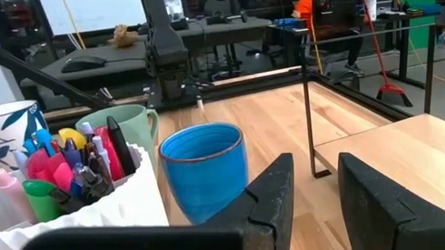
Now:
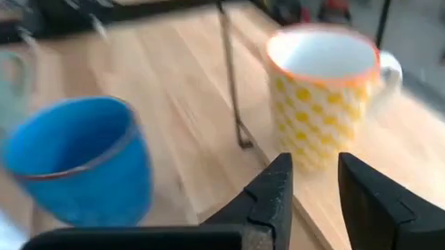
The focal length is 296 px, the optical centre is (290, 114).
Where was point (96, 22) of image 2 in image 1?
[198, 99]
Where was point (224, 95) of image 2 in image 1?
[298, 141]
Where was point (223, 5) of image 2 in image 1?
[293, 84]
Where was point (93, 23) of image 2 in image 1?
[197, 100]
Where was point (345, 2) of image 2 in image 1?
[402, 90]
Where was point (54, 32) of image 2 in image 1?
[169, 107]
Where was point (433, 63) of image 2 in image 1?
out of view
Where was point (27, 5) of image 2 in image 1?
[152, 93]
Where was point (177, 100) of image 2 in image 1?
[260, 146]
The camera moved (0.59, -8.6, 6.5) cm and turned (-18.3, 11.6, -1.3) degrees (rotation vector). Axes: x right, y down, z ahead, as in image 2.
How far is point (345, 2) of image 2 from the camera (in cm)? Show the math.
Match in image 1: (402, 90)
Lens distortion: small
With the camera's turn undone = (402, 90) rotated by (18.3, -11.6, 1.3) degrees = (345, -5)
Shift in y = -5 - 2 = -7 px, too small to triangulate
Depth by eye ≈ 286.9 cm
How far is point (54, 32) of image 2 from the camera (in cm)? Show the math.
Match in image 1: (169, 107)
Lens distortion: too large to triangulate
Depth by eye ≈ 52.4 cm
